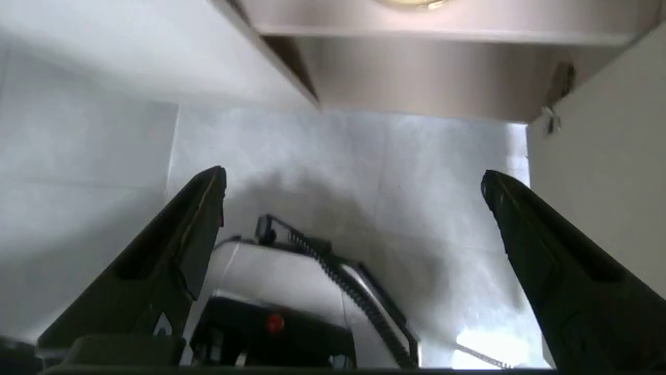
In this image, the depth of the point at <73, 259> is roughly 67.3 cm.
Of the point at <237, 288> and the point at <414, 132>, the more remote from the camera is the point at <414, 132>.
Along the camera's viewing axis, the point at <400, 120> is 72.0 cm out.
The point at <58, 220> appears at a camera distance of 63.1 cm.
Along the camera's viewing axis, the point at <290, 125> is 78.8 cm out.
